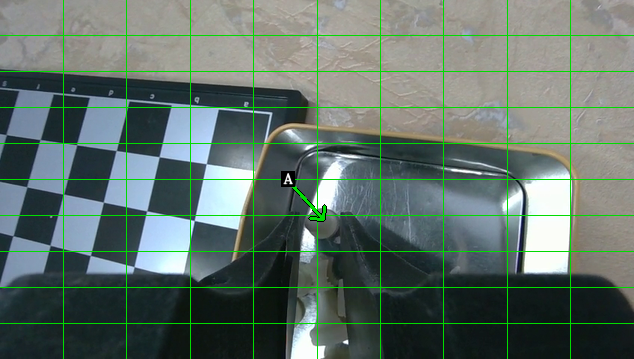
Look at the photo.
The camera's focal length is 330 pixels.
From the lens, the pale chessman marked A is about 16.9 cm away.
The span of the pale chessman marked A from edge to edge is 1.7 cm.
